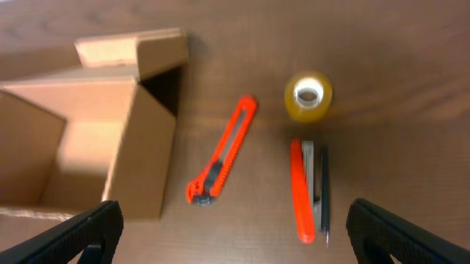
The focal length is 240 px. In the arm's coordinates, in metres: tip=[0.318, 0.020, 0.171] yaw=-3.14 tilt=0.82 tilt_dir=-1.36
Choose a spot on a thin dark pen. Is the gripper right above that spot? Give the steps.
Thin dark pen: at (324, 192)
Where the gripper would land: (268, 221)
Error right in the picture: about 0.060 m
Error up in the picture: about 0.029 m
Picture right, in the arm's axes = (cos(yaw), sin(yaw)) = (cos(-3.14), sin(-3.14)) = (-1.000, -0.002)
Picture up, in the arm's axes = (-sin(yaw), cos(yaw)) = (0.002, -1.000)
Move = error right * picture right + error up * picture up = 0.060 * (-1.000, -0.002) + 0.029 * (0.002, -1.000) = (-0.060, -0.029) m
New position = tip + move = (0.318, 0.020) + (-0.060, -0.029) = (0.258, -0.009) m
Length of the move = sqrt((-0.060)^2 + (-0.029)^2) = 0.067 m
Lined up (within 0.02 m)? 0.067 >= 0.02, so no
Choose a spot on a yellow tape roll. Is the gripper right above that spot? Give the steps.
Yellow tape roll: at (308, 95)
Where the gripper would land: (268, 221)
Error right in the picture: about 0.055 m
Error up in the picture: about 0.147 m
Picture right, in the arm's axes = (cos(yaw), sin(yaw)) = (cos(-3.14), sin(-3.14)) = (-1.000, -0.002)
Picture up, in the arm's axes = (-sin(yaw), cos(yaw)) = (0.002, -1.000)
Move = error right * picture right + error up * picture up = 0.055 * (-1.000, -0.002) + 0.147 * (0.002, -1.000) = (-0.055, -0.147) m
New position = tip + move = (0.318, 0.020) + (-0.055, -0.147) = (0.263, -0.127) m
Length of the move = sqrt((-0.055)^2 + (-0.147)^2) = 0.157 m
Lined up (within 0.02 m)? 0.157 >= 0.02, so no
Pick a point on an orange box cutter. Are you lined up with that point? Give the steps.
Orange box cutter: at (224, 150)
Where the gripper would land: (268, 221)
Error right in the picture: about -0.051 m
Error up in the picture: about 0.081 m
Picture right, in the arm's axes = (cos(yaw), sin(yaw)) = (cos(-3.14), sin(-3.14)) = (-1.000, -0.002)
Picture up, in the arm's axes = (-sin(yaw), cos(yaw)) = (0.002, -1.000)
Move = error right * picture right + error up * picture up = -0.051 * (-1.000, -0.002) + 0.081 * (0.002, -1.000) = (0.051, -0.081) m
New position = tip + move = (0.318, 0.020) + (0.051, -0.081) = (0.369, -0.061) m
Length of the move = sqrt(0.051^2 + (-0.081)^2) = 0.096 m
Lined up (within 0.02 m)? 0.096 >= 0.02, so no
